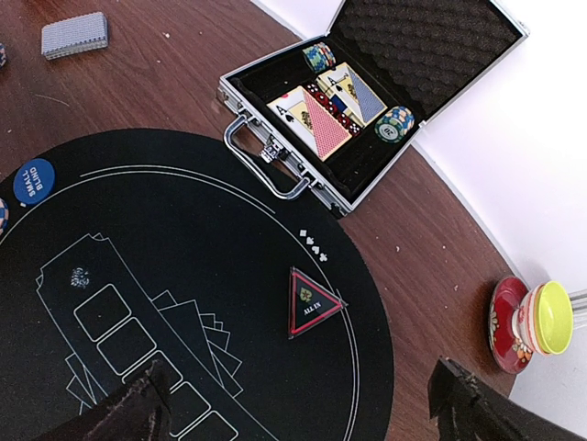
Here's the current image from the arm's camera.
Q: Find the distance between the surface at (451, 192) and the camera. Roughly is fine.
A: ~44 centimetres
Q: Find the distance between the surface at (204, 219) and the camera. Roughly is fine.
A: ~29 centimetres
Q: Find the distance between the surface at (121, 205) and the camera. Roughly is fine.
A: ~26 centimetres
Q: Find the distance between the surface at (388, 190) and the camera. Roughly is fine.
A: ~39 centimetres
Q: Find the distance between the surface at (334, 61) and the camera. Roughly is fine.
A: ~40 centimetres
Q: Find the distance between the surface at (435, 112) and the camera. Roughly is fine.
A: ~39 centimetres
